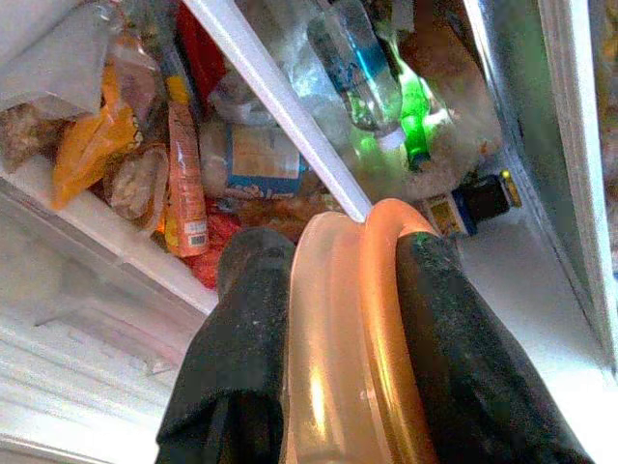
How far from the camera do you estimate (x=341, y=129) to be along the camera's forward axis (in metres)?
0.398

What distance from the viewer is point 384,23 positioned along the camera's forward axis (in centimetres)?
40.8

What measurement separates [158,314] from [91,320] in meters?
0.100

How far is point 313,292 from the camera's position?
0.250ft

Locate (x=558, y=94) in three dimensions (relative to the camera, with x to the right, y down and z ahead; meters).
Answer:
(0.135, -0.074, 0.214)

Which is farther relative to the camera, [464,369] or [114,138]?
[114,138]

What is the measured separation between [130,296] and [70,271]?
2.52 inches

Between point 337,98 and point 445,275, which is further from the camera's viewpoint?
point 337,98

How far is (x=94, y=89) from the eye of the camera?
0.260m

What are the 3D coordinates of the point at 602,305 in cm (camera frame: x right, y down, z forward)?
(26.6, 7.0, 35.8)

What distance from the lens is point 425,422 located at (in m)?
0.064

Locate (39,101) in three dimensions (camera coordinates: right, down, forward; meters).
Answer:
(-0.185, -0.086, 0.262)

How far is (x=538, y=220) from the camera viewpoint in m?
0.571

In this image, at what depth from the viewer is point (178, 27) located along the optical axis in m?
0.374

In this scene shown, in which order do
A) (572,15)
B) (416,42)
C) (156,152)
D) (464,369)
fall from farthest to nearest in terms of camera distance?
(416,42) > (156,152) > (572,15) > (464,369)

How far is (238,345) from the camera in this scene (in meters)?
0.061

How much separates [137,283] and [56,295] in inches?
4.83

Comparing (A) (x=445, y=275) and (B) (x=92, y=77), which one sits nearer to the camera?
(A) (x=445, y=275)

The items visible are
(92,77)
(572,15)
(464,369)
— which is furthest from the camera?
(92,77)

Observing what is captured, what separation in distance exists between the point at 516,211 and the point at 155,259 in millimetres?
517

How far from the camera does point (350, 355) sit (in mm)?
68

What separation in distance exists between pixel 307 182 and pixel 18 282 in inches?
13.23

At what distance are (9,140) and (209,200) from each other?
185 mm
